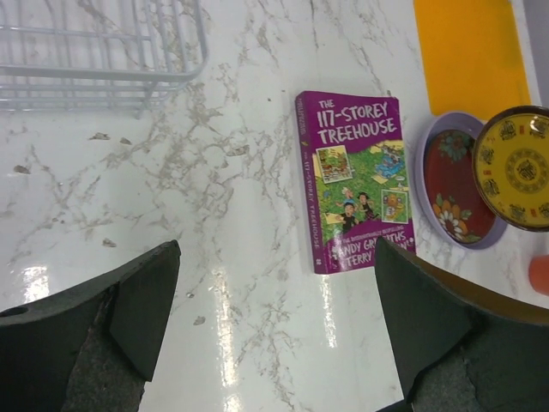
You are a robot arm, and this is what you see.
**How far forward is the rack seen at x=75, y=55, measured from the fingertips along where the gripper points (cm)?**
Something like 20.2 centimeters.

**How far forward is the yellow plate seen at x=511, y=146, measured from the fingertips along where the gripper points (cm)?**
Something like 22.4 centimeters.

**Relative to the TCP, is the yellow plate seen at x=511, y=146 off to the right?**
Yep.

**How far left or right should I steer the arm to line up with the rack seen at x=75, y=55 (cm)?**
17.3 centimeters to the left, roughly.

